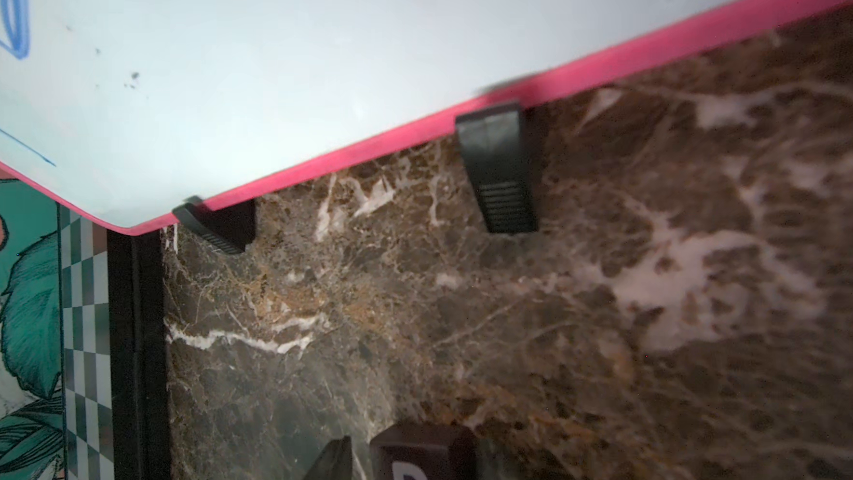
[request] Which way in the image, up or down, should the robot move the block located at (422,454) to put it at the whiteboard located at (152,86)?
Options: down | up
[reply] up
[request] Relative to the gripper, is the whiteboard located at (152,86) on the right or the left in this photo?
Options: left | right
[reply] left
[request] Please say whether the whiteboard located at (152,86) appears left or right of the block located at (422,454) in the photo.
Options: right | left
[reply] left
